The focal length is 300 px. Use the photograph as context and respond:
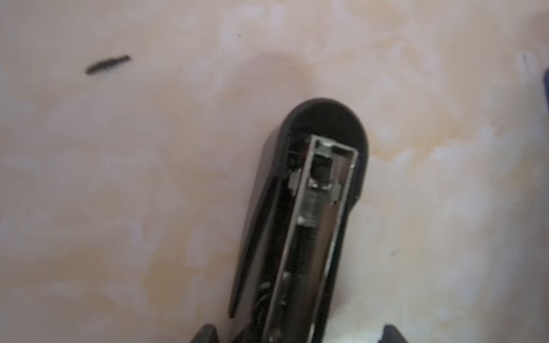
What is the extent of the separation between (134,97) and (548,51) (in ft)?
0.573

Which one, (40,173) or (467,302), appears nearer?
(40,173)

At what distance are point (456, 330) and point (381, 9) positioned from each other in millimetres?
124

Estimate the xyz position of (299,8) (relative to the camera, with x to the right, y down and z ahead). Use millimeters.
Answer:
(9, -55, 108)

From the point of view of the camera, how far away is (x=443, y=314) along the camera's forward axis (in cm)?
11.8

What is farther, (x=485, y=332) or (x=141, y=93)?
(x=485, y=332)

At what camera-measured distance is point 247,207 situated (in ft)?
0.343

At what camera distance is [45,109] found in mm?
94

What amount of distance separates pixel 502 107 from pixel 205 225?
131 mm

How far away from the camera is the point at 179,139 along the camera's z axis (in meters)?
0.101

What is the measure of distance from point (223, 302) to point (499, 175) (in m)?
0.122

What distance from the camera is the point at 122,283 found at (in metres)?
0.098

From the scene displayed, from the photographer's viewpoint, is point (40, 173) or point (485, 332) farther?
point (485, 332)

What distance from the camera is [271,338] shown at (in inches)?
2.99

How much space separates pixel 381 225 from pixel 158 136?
0.276 ft

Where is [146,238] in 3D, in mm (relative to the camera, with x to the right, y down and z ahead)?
(-40, 20, 99)

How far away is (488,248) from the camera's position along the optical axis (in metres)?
0.122

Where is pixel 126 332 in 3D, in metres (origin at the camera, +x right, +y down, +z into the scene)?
(-0.045, 0.046, 0.098)

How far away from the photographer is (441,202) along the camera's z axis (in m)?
0.118

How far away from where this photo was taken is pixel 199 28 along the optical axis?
0.102 meters
